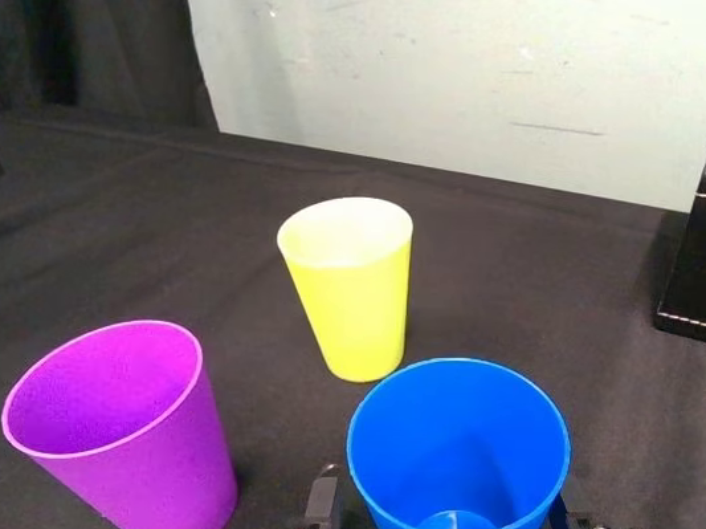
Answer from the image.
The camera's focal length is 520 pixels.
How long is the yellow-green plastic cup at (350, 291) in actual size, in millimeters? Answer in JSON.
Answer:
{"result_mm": 95}
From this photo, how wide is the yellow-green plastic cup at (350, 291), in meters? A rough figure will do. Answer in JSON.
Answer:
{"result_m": 0.05}
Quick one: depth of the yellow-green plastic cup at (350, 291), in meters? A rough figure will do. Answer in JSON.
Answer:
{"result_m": 0.23}
